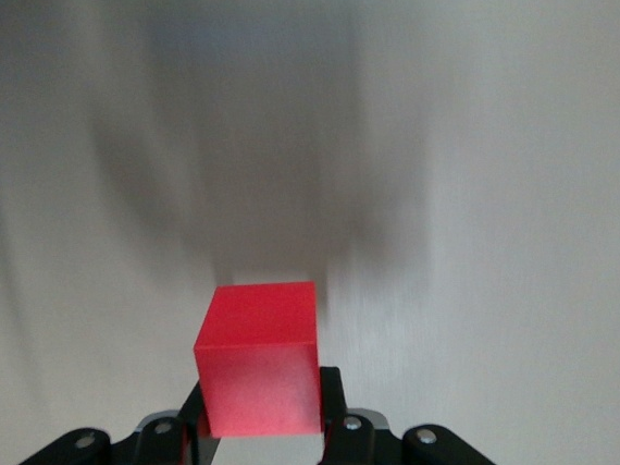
The image puts the spot at (109,176) at a depth of 185 mm.
The spot at (280,68) has a depth from the camera of 170 mm.
Measured point to point, the spot at (109,176) and the spot at (476,70) are 161 mm apart.
The spot at (568,108) lies at roughly 167 mm from the camera.
The distance from the camera to the spot at (476,70) comes out to 166 mm.
